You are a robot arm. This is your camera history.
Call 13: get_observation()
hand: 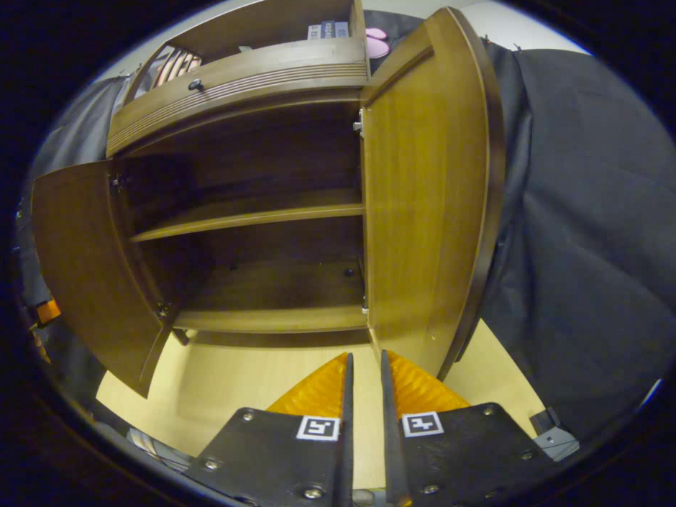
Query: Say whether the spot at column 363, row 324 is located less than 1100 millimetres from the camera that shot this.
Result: Yes
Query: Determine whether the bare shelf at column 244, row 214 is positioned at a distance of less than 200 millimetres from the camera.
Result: No
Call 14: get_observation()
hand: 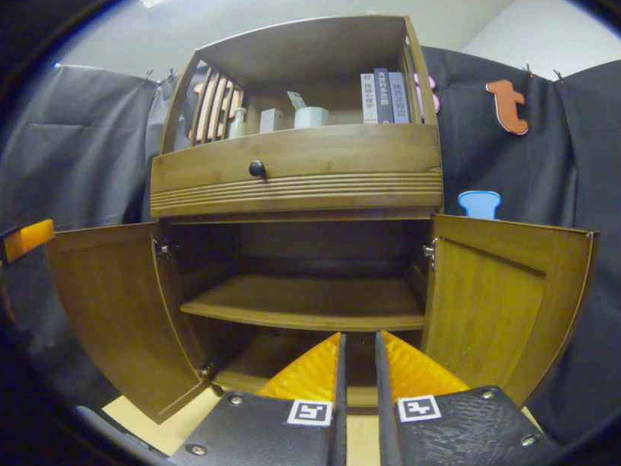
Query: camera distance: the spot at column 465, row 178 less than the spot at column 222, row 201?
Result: No
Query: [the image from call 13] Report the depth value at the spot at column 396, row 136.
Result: 181 millimetres
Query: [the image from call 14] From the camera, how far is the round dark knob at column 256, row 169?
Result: 335 millimetres
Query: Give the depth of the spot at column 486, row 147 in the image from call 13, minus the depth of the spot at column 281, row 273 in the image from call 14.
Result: -601 millimetres
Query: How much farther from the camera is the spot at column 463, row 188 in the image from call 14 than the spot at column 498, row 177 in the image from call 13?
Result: 577 millimetres
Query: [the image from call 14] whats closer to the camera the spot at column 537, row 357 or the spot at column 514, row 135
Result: The spot at column 537, row 357
